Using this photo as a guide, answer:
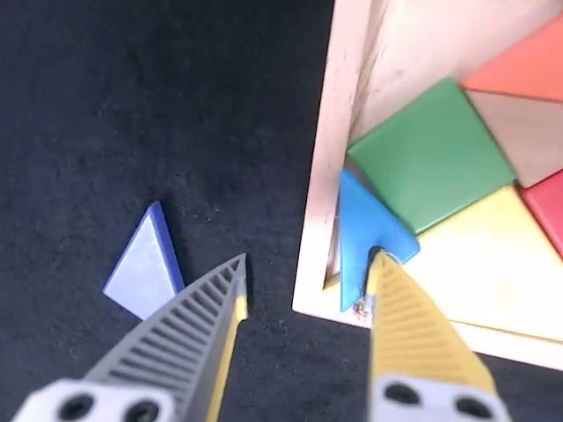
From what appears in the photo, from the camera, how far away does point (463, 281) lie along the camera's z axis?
136 millimetres

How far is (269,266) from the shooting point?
152 mm

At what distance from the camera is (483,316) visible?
5.40 inches

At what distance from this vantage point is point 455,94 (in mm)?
113

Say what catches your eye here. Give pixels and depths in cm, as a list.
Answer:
- blue triangle [361, 229]: 12.6 cm
- square wooden tray [319, 168]: 13.2 cm
- pale-blue triangle [146, 263]: 15.5 cm

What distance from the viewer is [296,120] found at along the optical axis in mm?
132

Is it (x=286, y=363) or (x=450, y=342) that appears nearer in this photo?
(x=450, y=342)

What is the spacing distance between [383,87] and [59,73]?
0.113 meters

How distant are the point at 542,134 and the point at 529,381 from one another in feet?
0.299

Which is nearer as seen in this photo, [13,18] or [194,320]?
[194,320]

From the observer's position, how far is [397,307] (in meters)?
0.104

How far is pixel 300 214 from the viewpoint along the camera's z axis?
14.3 centimetres

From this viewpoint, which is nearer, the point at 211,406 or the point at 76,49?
the point at 211,406

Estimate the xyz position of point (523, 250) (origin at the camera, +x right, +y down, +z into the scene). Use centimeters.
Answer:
(8.0, 1.4, 12.7)

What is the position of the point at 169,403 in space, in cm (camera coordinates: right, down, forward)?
(-1.8, 3.5, 7.2)

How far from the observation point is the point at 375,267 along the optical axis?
120 millimetres

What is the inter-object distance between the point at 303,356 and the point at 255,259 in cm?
4.6

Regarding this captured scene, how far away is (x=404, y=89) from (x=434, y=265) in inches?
2.33
